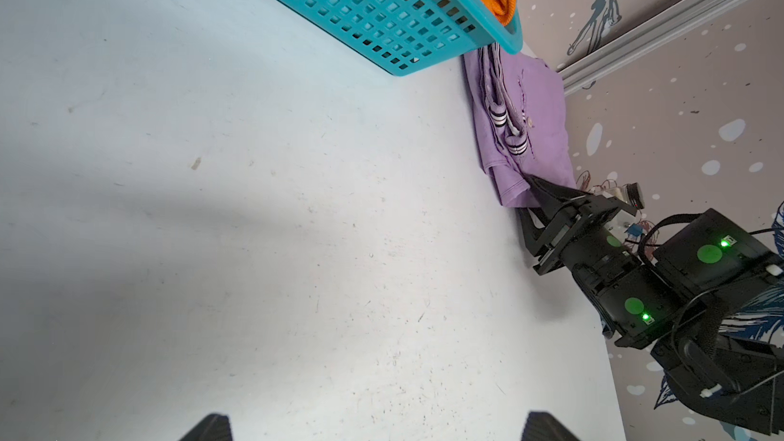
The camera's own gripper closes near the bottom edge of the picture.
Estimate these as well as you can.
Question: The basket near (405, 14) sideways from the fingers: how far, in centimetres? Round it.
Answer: right by 2cm

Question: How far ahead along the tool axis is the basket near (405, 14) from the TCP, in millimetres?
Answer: 218mm

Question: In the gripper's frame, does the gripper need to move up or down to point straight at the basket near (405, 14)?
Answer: up

